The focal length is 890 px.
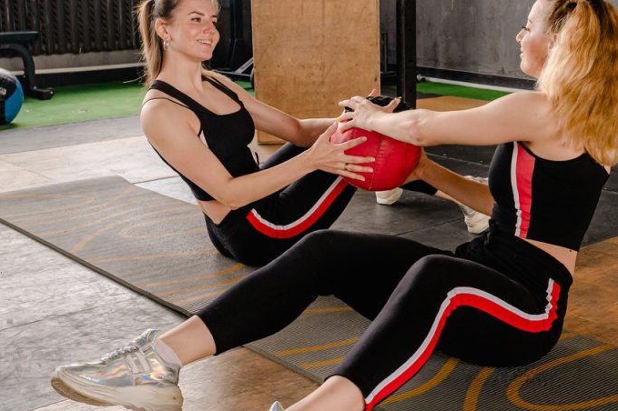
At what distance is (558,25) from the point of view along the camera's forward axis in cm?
191

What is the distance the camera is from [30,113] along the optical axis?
7.09m

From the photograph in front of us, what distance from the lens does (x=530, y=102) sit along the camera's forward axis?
1.87 meters

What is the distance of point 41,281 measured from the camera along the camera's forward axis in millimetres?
3181

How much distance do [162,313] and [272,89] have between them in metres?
2.72

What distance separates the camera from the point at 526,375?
2220 mm

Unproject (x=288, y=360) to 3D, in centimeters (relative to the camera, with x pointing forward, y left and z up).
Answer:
(238, 6, -41)

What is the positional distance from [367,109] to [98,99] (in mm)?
5843

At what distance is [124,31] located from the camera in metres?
8.98

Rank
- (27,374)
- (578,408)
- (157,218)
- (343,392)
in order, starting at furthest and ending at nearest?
(157,218)
(27,374)
(578,408)
(343,392)

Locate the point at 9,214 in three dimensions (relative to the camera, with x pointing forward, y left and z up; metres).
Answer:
(4.04, 1.32, -0.04)

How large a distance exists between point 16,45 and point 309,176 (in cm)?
542

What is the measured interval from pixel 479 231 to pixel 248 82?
16.9 feet

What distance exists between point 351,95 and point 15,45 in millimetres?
3506

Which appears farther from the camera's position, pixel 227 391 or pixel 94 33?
pixel 94 33

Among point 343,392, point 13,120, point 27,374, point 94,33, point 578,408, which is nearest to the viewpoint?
point 343,392

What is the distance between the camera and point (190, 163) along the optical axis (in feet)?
8.61

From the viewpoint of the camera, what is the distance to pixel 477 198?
7.64ft

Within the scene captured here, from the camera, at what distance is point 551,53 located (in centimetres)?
192

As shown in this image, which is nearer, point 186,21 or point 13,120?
point 186,21

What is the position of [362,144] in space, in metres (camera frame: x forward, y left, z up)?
(2.37, -0.14, 0.16)

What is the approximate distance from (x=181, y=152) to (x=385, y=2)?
6.30 meters
